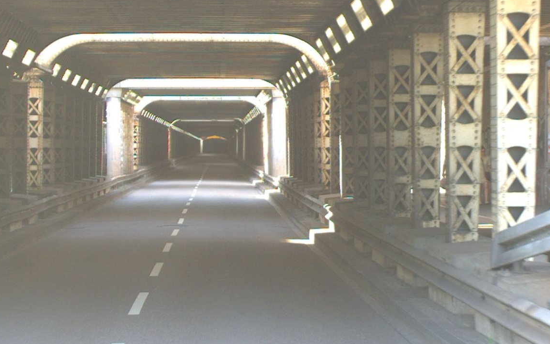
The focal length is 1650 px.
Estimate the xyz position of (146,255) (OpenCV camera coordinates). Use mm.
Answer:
(-2282, 1463, 29123)

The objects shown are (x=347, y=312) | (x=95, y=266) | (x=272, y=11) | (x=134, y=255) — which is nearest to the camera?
(x=347, y=312)

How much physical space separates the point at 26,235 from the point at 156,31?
8836 millimetres

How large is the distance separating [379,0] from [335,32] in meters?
11.3

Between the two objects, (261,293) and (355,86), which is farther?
(355,86)

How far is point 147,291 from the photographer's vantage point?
849 inches

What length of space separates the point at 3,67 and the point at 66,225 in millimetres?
6457

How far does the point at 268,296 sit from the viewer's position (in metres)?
21.2

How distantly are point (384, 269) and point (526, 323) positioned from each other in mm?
10498

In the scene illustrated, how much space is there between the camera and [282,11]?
112 ft

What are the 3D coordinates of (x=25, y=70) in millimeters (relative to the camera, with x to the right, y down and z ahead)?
(-5549, -2232, 36754)

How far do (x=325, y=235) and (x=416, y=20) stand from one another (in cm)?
1201

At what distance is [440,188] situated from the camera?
2333 centimetres

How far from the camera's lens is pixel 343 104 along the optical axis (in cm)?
4376

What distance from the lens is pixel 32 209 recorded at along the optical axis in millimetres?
34755

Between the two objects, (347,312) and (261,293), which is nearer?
(347,312)

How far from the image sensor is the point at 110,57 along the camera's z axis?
52.3 meters

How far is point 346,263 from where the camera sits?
28220mm

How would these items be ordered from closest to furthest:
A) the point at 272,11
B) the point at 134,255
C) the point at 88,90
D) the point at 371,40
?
the point at 134,255 → the point at 371,40 → the point at 272,11 → the point at 88,90

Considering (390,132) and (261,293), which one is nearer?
(261,293)

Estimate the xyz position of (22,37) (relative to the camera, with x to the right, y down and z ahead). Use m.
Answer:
(-5.30, -2.80, 34.65)

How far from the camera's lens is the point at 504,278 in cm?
1501

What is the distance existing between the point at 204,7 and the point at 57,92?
1140cm
